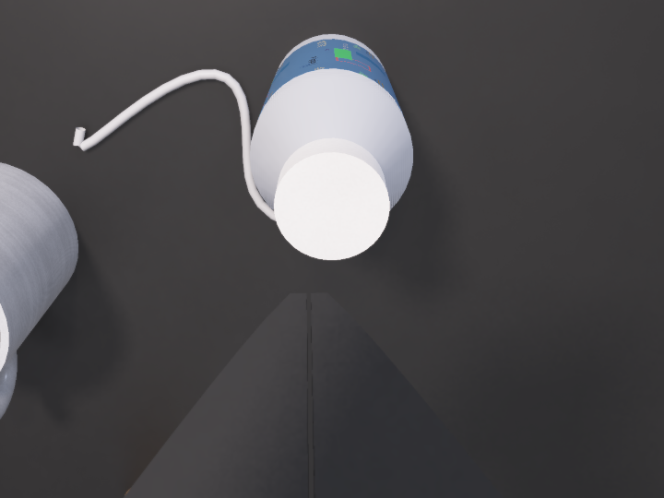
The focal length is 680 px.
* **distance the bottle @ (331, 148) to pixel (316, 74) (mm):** 46
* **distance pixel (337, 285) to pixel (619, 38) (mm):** 169
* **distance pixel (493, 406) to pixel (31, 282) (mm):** 243
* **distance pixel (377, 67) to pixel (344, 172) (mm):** 95
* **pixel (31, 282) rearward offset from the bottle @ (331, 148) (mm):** 105
